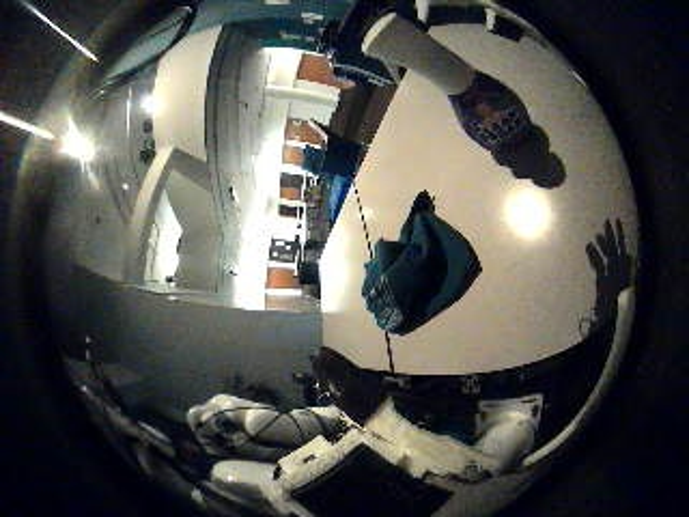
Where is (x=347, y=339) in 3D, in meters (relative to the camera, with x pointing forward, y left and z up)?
(0.705, -0.024, -0.392)

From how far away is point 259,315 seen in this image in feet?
6.263

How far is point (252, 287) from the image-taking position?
4.633m

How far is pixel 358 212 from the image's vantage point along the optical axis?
2.352ft

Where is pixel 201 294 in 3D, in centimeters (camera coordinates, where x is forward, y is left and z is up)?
(257.7, 287.3, -79.0)

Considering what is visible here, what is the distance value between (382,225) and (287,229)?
19.088 ft

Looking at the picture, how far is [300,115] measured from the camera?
13.342ft

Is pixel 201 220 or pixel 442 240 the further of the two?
pixel 201 220

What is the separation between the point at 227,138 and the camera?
2.838 meters

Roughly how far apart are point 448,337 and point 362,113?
4487 mm

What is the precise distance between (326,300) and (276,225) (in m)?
5.321

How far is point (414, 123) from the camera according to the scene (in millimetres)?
367

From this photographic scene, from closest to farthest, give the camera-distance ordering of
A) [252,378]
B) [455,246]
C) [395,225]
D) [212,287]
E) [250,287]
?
[455,246] < [395,225] < [252,378] < [212,287] < [250,287]

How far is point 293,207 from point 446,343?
643.1cm

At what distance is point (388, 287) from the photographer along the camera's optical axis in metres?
0.278

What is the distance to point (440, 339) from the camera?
0.876 ft

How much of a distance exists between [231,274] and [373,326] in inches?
187.65

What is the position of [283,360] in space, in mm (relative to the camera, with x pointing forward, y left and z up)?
(1852, 794, -1410)

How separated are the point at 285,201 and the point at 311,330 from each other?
5.117 m

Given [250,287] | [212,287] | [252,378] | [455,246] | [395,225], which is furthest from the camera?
[250,287]

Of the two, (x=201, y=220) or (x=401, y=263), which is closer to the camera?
(x=401, y=263)

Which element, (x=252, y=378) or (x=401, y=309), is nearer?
(x=401, y=309)

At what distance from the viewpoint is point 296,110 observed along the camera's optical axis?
389.2cm
